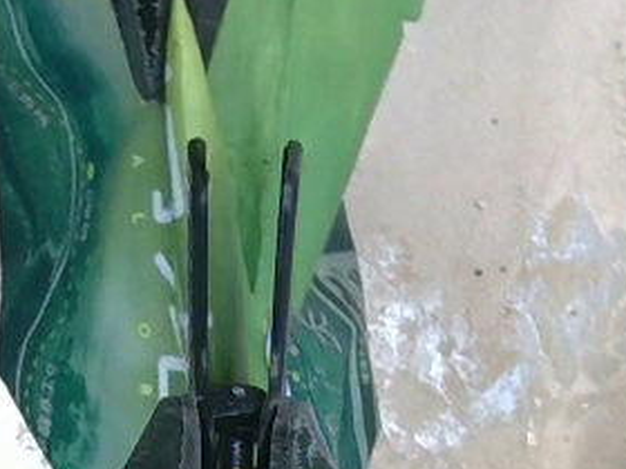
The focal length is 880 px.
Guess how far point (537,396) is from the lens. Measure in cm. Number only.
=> 37.8
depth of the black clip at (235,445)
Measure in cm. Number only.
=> 13.4
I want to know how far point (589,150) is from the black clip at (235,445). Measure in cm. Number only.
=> 29.9
